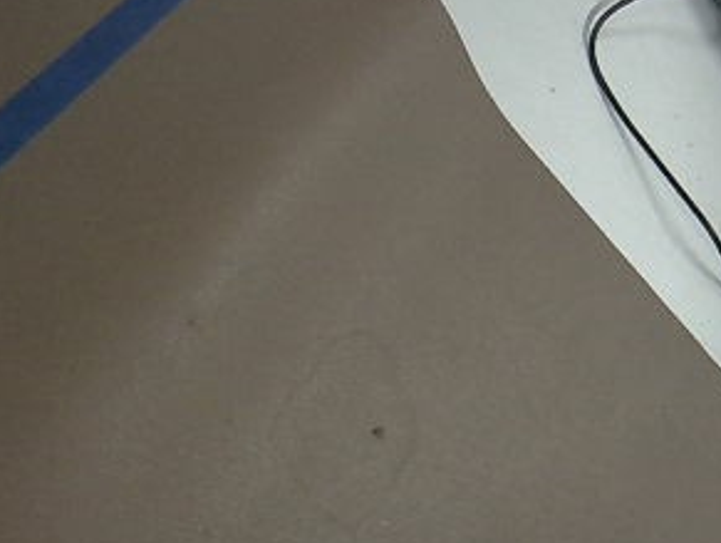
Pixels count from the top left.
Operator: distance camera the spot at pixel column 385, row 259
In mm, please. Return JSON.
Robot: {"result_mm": 322}
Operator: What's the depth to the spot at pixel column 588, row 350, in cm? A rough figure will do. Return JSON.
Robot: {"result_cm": 36}
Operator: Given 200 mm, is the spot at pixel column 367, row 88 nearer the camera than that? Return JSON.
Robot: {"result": false}
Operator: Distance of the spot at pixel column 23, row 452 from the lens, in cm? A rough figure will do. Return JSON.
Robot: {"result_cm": 25}
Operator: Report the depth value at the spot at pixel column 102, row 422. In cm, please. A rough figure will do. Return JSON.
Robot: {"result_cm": 26}
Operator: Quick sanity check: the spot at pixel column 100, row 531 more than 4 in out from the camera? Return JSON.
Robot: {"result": true}
